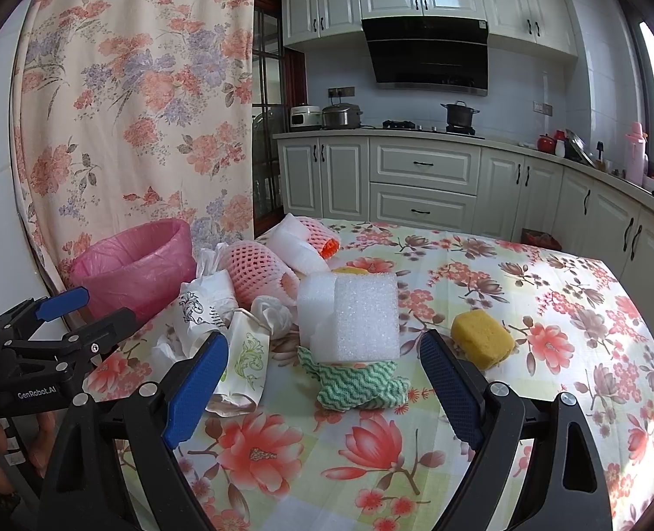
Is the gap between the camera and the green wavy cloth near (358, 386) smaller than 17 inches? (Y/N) Y
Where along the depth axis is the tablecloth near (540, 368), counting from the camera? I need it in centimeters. 20.9 centimeters
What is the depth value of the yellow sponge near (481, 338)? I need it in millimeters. 225 millimeters
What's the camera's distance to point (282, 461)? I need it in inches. 6.6 inches
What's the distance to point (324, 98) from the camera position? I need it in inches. 83.0 inches
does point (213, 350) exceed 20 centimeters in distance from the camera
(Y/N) N
